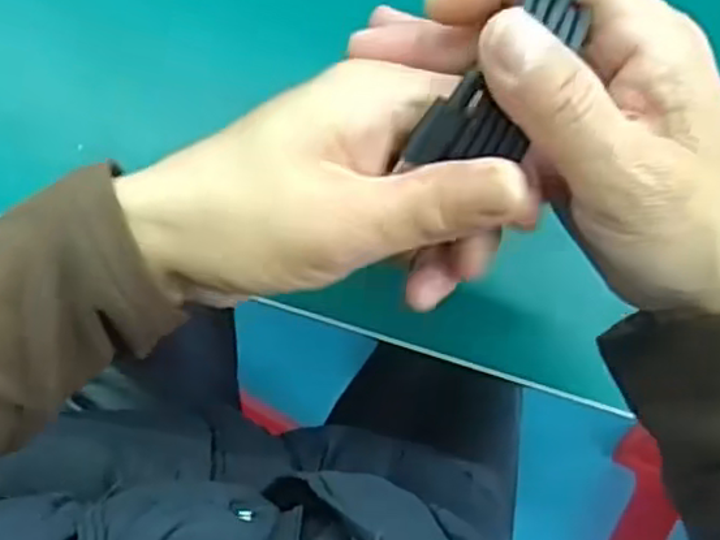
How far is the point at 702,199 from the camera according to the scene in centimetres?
22.9

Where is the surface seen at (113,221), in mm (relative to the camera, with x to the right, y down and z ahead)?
(-72, -13, 238)

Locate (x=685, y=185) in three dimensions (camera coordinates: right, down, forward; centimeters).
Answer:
(8.7, -2.1, 22.7)

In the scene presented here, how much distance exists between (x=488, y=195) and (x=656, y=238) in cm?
4.9

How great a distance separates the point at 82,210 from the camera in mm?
239

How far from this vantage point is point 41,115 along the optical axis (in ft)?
1.685

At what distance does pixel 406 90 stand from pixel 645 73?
0.066 m

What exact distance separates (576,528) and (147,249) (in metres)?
0.940

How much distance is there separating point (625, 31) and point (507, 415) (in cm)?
40.4

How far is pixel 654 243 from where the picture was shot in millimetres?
232

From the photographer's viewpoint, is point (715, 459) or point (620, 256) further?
point (715, 459)

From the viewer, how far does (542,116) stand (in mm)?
227

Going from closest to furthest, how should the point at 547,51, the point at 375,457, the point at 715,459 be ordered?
the point at 547,51
the point at 715,459
the point at 375,457

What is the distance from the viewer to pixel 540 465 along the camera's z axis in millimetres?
1081

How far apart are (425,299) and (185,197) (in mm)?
84

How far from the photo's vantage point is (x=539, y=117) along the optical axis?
22.7 centimetres

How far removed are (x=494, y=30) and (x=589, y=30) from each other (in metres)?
0.039

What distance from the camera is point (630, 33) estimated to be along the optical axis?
0.786ft

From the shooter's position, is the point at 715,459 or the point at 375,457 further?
the point at 375,457

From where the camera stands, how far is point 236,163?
0.232 metres

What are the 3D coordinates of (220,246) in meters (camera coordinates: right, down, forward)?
(-0.040, -0.006, 0.235)

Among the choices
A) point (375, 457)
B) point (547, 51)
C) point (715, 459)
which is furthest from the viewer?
point (375, 457)
